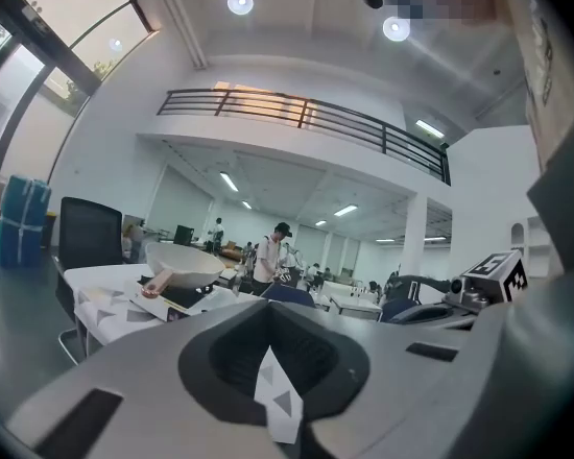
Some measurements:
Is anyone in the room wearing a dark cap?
Yes, one person is.

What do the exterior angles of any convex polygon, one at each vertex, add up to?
They always add up to 360 degrees.

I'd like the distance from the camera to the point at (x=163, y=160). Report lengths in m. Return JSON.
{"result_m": 3.09}

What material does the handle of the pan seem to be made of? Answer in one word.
Wood

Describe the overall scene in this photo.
This is a wide-angle view of a bright, white-walled indoor workspace with a high ceiling and a railed upper level. Several people are among the tables and equipment in the background, while a table with a pan on it stands at the left. Parts of the gripper fill the bottom and right of the view.

